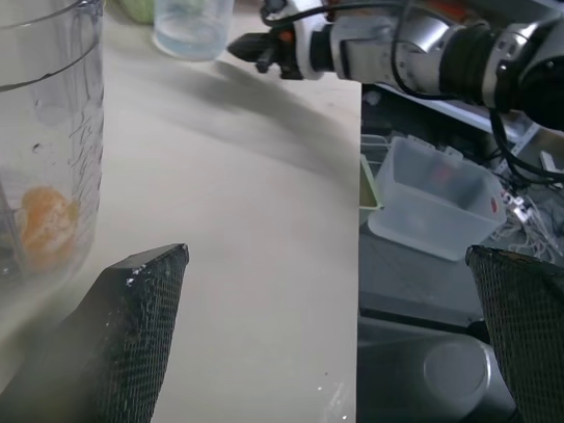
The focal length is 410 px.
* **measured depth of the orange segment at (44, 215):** 0.19m
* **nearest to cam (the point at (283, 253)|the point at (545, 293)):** the point at (545, 293)
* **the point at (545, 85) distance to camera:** 0.28m
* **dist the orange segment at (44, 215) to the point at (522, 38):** 0.33m
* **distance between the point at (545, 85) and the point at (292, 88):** 0.28m
